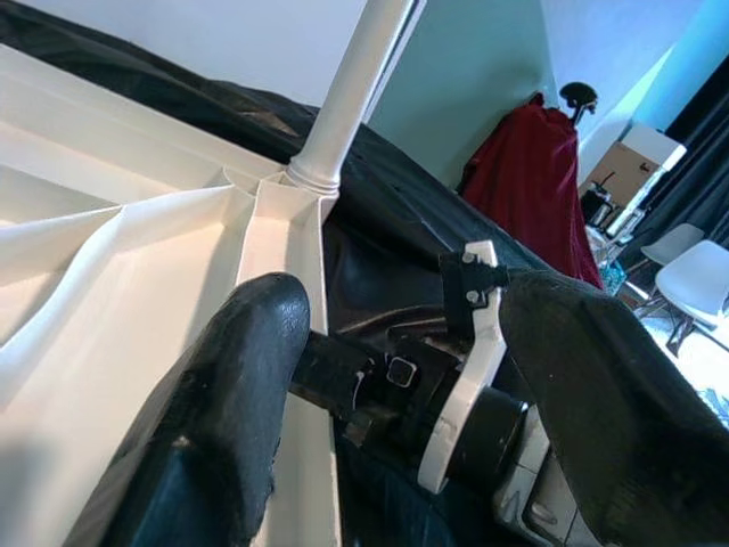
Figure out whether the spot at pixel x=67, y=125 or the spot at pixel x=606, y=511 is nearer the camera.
Going with the spot at pixel x=606, y=511.
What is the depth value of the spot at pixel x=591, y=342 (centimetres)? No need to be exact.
The spot at pixel x=591, y=342 sits about 7 cm away.
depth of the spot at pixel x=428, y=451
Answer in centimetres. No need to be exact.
Roughly 18 cm.
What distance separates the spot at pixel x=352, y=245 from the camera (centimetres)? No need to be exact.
47 cm.
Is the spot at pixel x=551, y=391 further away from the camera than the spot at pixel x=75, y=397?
no
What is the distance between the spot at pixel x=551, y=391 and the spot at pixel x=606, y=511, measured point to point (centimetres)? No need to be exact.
Just about 2 cm.
